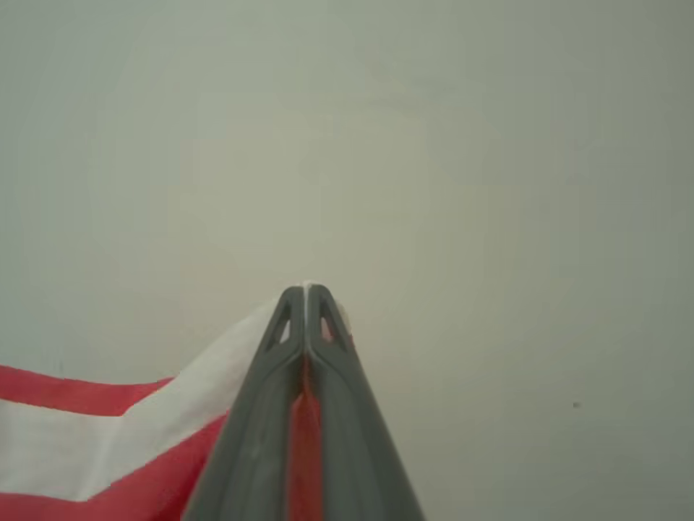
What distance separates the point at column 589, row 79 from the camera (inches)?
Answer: ~12.3 in
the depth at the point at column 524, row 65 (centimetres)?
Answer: ~32.2 cm
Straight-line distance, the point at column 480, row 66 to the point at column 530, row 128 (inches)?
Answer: ~2.8 in
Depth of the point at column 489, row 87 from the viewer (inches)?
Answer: ~12.8 in
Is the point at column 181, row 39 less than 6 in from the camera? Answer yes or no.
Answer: no
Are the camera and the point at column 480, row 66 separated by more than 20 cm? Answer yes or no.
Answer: yes
